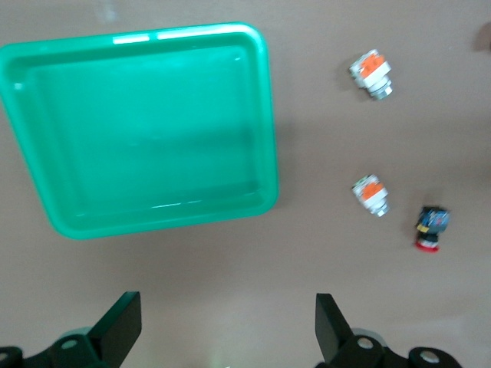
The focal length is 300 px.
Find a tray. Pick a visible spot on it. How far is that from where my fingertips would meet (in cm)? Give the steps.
Where the fingertips would meet: at (229, 299), depth ≈ 16.4 cm
Tray: at (265, 115), depth ≈ 39.9 cm
Ahead = object depth − fingertip depth = 39.9 − 16.4 = 23.5 cm
Right of the fingertips ≈ 3.3 cm
Down from the fingertips ≈ -15.9 cm
Straight-line distance = √(ahead² + right² + down²) = √(23.5² + 3.3² + (-15.9)²) = 28.6 cm
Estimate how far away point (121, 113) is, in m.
0.406
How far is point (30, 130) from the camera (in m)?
0.377
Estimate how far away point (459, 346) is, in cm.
65.1
